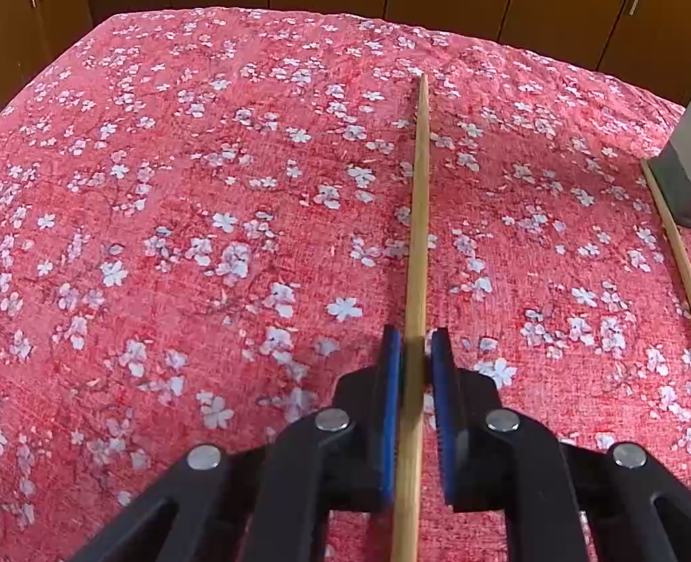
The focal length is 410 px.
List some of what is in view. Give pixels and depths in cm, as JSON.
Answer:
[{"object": "bamboo chopstick", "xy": [416, 234], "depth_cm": 15.2}]

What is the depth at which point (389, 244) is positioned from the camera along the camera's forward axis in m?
0.152

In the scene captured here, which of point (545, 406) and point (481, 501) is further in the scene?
point (545, 406)

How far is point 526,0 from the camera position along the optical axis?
3.070 feet

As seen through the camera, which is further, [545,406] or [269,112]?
[269,112]

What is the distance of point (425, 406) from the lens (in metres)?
0.120

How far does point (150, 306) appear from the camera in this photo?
133 millimetres

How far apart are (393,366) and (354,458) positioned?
0.032 meters

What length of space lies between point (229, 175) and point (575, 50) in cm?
135.7

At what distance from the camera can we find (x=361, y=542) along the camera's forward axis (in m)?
0.097

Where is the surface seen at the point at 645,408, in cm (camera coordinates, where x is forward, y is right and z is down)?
(11.5, 10.5, 5.0)

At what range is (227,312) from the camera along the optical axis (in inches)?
5.27

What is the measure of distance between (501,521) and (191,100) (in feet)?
0.765

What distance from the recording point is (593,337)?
13.1 centimetres

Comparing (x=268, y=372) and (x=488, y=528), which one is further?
(x=268, y=372)

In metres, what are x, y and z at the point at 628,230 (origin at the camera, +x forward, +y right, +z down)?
(0.162, 0.134, -0.022)

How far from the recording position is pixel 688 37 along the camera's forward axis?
84.1 centimetres

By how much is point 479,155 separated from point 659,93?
4.949ft
